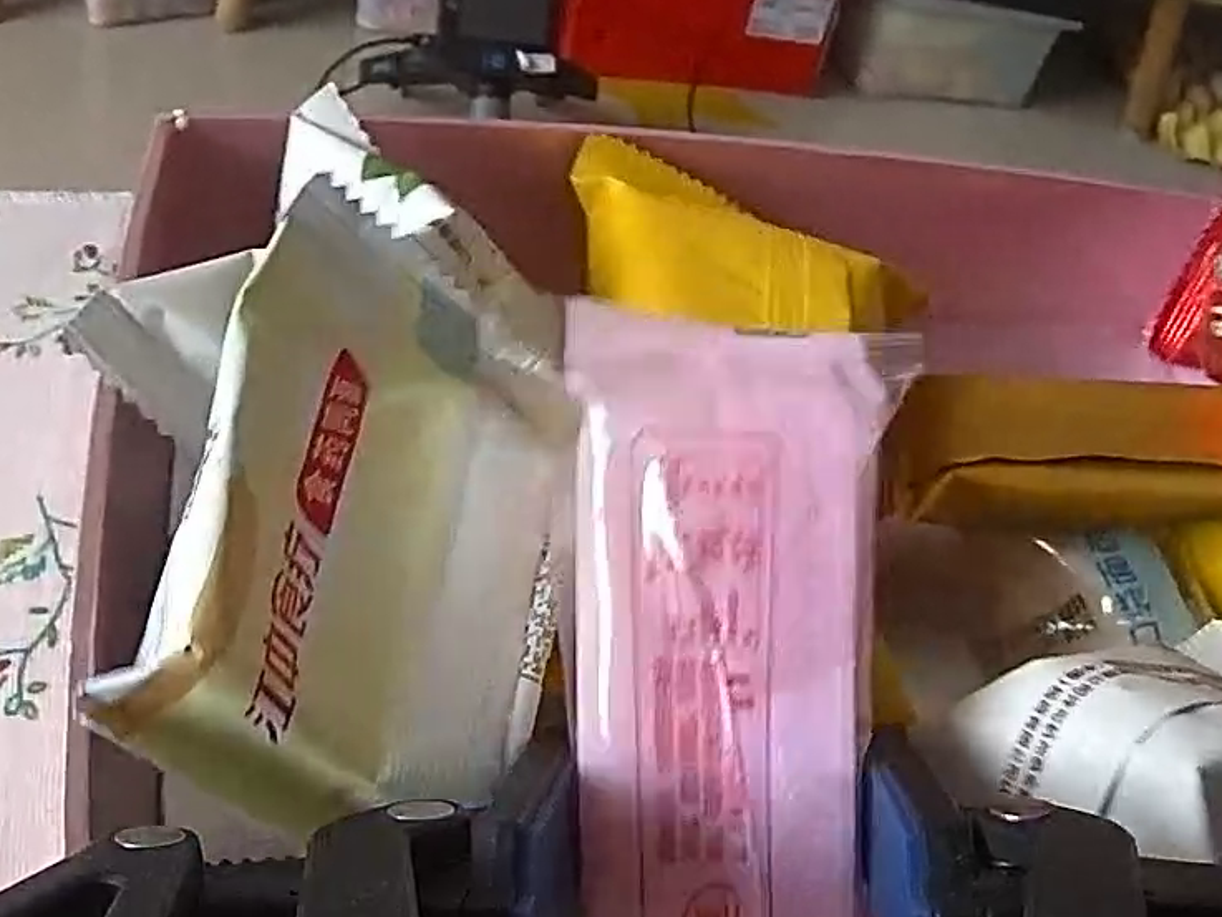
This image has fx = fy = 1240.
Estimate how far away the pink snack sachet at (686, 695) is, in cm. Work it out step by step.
Actual size ≈ 3.2 cm
Edges: (573, 691), (865, 703)
Size in pixels = sqrt((865 - 573)^2 + (703 - 691)^2) = 292 px
Distance = focal length * actual size / size in pixels = 1240 * 3.2 / 292 = 13.6 cm
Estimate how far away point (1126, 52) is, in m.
1.186
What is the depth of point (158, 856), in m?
0.089
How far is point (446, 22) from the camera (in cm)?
76.6
